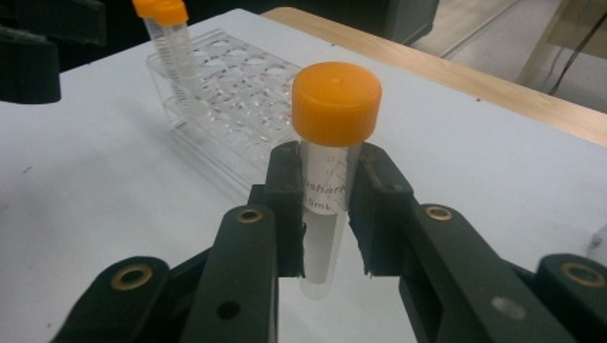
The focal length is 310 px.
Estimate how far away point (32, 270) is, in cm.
20.5
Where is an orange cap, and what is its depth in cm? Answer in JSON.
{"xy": [335, 86], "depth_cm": 6.2}
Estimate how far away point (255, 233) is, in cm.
6.5
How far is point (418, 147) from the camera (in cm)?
28.5
